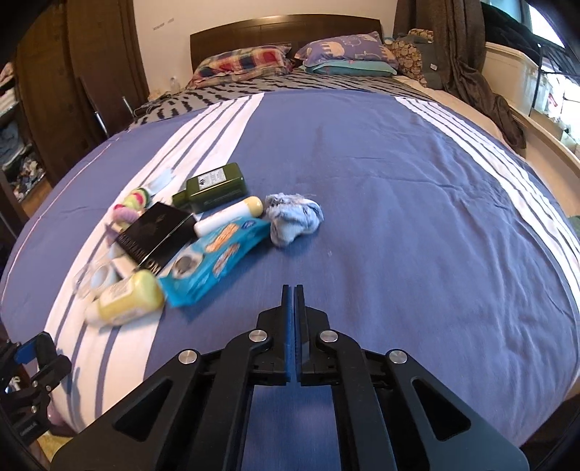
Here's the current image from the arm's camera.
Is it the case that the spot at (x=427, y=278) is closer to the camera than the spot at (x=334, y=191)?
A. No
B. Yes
B. Yes
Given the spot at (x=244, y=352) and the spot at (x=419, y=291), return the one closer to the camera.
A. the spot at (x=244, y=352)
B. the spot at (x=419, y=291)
A. the spot at (x=244, y=352)
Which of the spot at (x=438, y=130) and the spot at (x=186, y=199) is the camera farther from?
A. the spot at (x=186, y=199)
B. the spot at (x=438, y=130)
B. the spot at (x=438, y=130)
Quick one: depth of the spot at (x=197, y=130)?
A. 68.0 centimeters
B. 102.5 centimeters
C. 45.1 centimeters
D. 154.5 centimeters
C. 45.1 centimeters
